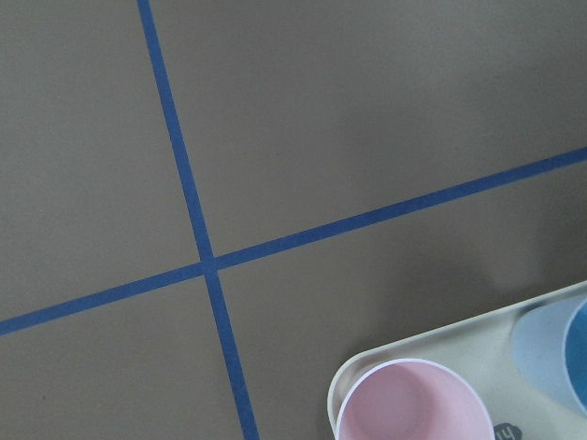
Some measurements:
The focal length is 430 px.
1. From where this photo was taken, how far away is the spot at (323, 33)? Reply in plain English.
0.360 meters or so.
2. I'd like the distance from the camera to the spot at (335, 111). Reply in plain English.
0.344 meters from the camera.
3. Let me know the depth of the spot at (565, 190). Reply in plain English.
Somewhere near 0.322 meters.
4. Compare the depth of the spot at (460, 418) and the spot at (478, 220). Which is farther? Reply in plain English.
The spot at (478, 220) is the farther one.
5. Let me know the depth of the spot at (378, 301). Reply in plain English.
It's 0.310 meters away.
